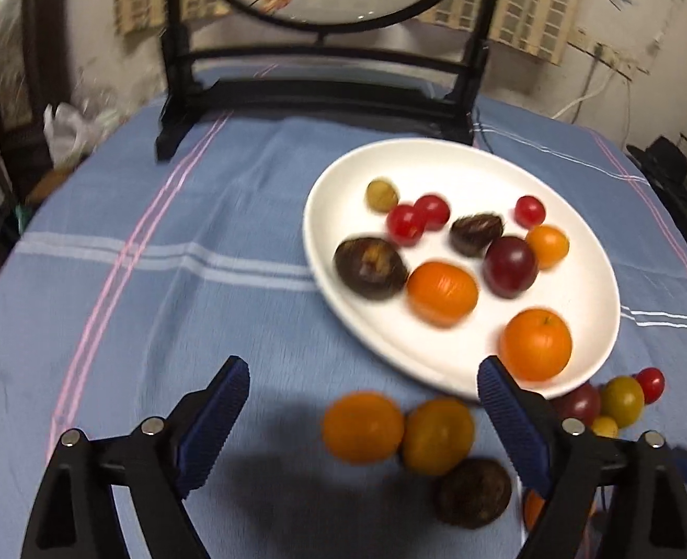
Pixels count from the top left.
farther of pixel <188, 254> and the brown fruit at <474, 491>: Pixel <188, 254>
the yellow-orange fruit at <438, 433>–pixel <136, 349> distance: 18.1 cm
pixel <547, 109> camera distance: 85.4 cm
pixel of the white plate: <596, 266>
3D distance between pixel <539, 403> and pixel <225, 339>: 16.7 cm
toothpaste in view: False
